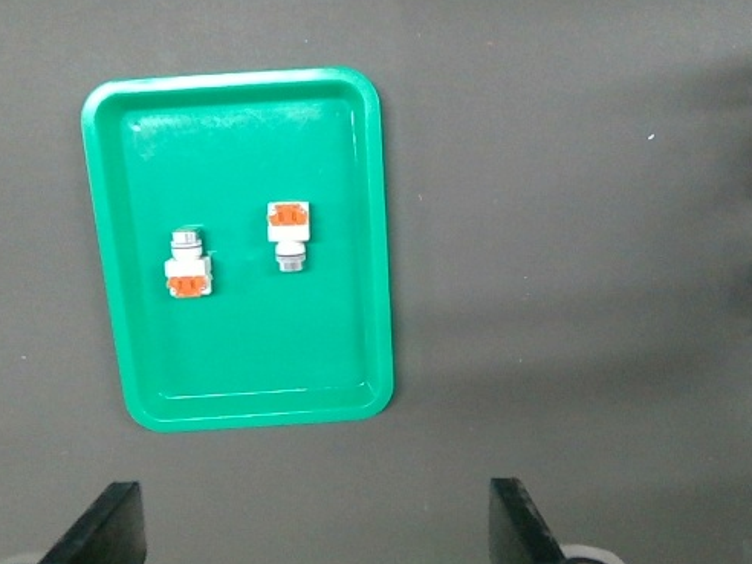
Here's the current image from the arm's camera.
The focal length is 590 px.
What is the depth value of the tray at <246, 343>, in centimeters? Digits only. 59.5
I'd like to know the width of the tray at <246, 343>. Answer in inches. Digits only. 10.5
